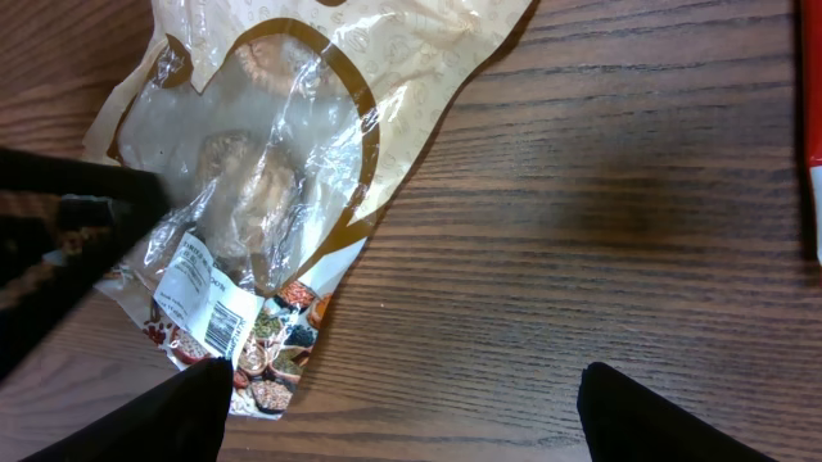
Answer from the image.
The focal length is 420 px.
Input: In this wrist-cam shot, is the barcode right of the fingers? Yes or no?
Output: No.
Input: How far ahead of the fingertips is the barcode, measured along the gripper's pointing direction, in mm? Roughly is fine.
Output: 62 mm.
